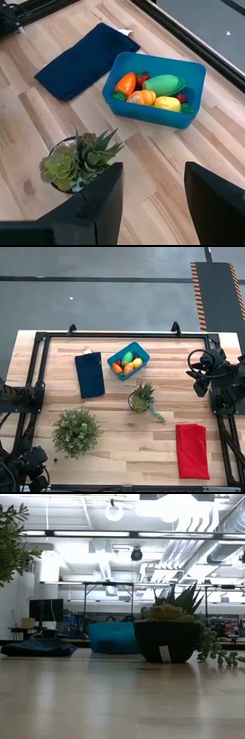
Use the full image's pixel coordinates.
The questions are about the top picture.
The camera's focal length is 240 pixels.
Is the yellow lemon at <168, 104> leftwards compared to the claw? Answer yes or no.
No
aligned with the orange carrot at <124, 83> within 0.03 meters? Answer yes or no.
No
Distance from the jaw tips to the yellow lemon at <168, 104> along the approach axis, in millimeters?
348 millimeters
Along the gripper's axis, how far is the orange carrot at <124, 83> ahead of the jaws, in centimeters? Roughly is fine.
41 centimeters
